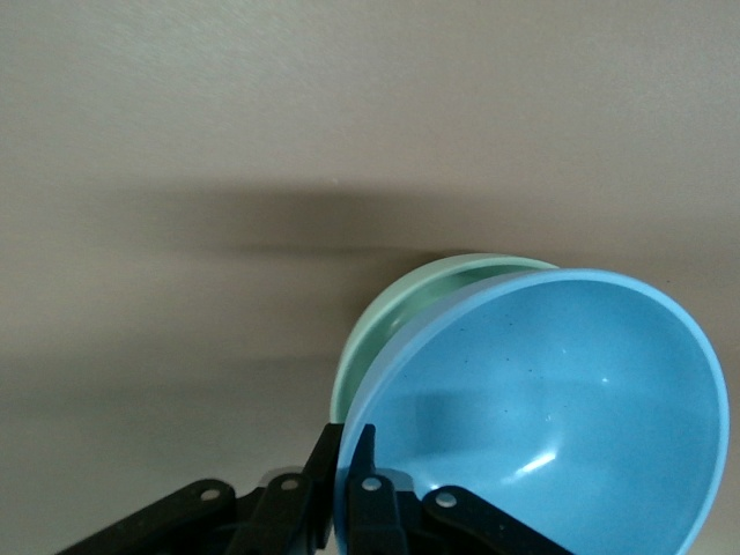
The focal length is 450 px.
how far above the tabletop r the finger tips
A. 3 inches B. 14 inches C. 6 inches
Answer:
A.
